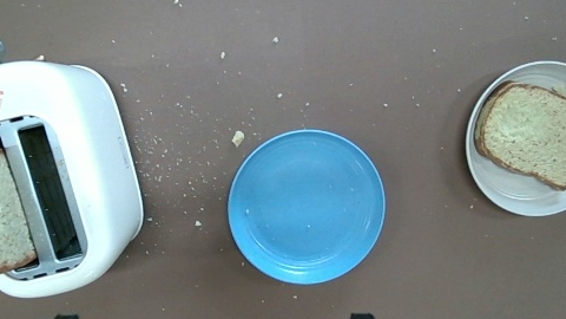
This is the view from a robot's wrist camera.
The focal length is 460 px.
Could you tell me the width of the blue plate?
19.7 cm
What's the distance from my viewpoint to the toaster?
41.0 cm
